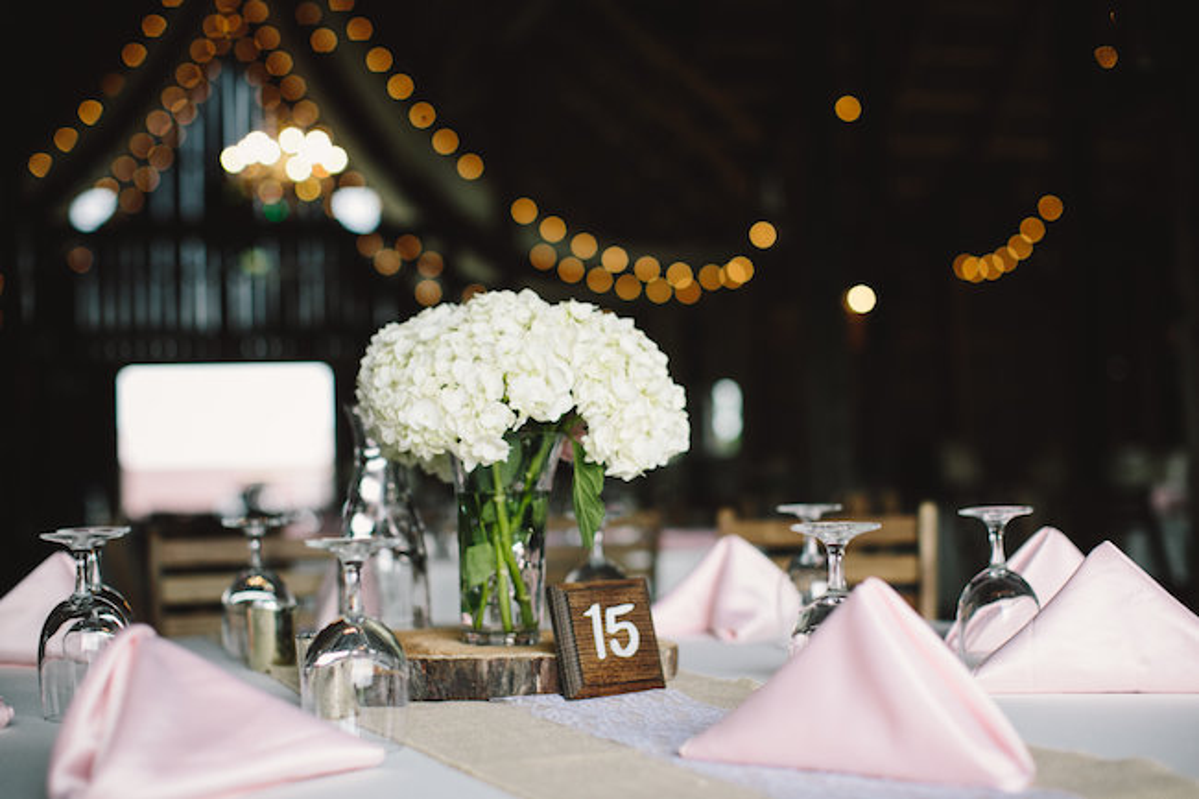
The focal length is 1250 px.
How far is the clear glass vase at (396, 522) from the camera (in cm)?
210.4
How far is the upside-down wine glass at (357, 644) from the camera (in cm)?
136.8
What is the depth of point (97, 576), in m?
1.63
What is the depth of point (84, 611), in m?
1.57
